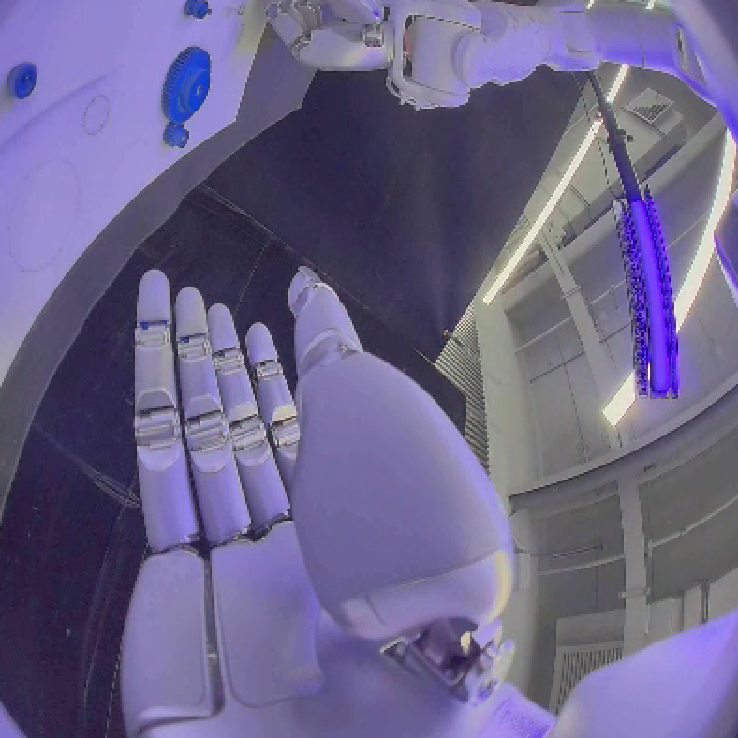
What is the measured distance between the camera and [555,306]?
2.492 metres

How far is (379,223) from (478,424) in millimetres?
1231

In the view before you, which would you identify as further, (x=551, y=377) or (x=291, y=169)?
(x=551, y=377)

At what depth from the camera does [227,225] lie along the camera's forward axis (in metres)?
0.900

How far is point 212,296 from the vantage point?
77.5 centimetres

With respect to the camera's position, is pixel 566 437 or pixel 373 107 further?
pixel 566 437

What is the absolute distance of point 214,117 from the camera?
215mm

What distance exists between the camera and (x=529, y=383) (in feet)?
8.641

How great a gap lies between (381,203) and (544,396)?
247.1 centimetres

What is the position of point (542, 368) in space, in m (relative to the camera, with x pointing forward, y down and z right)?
(2.521, -0.004, 1.971)

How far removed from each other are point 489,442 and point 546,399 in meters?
1.276

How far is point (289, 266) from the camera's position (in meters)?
1.041

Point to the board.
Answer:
[34,197]

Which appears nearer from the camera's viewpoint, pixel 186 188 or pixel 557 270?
pixel 186 188

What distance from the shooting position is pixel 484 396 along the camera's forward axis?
1820 millimetres

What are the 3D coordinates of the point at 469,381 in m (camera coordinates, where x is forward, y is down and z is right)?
(1.732, 0.070, 0.713)

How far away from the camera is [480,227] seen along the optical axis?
1.066m

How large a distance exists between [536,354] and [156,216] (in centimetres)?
327.9
